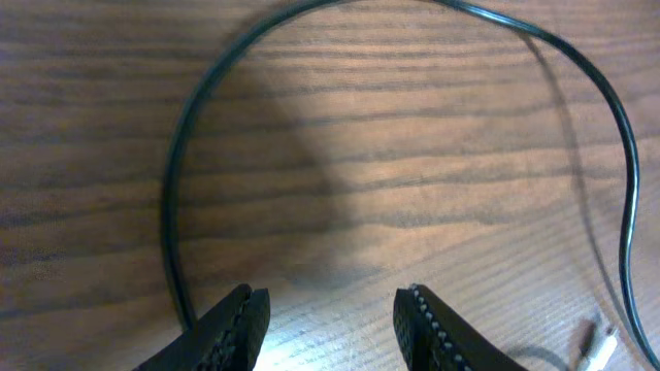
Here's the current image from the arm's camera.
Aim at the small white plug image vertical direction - Down.
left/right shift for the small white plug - Right: 153 mm.
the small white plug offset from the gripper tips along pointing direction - 58 mm.
